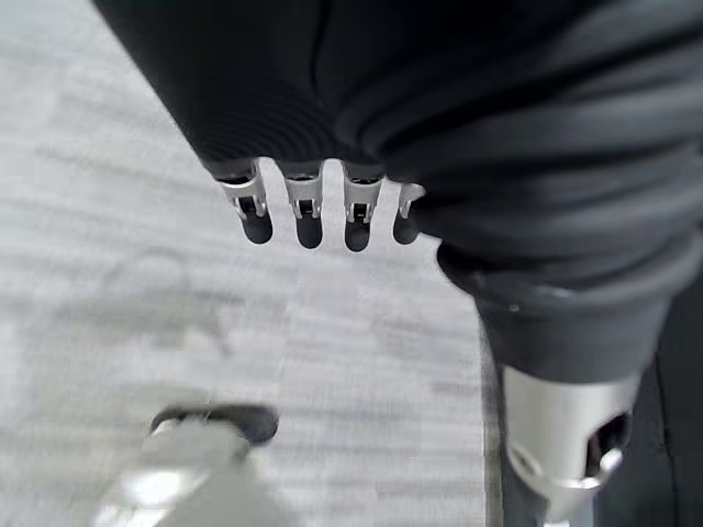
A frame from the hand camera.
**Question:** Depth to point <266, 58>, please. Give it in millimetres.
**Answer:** It's about 58 mm away.

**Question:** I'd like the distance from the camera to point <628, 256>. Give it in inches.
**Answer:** Looks like 1.7 in.

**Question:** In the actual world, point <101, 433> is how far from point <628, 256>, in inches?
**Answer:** That's roughly 26.2 in.

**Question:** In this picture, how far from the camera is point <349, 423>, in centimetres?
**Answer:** Somewhere near 62.9 cm.

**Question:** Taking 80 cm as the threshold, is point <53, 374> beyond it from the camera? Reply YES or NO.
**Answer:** NO

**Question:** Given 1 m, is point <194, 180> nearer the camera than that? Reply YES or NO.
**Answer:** YES

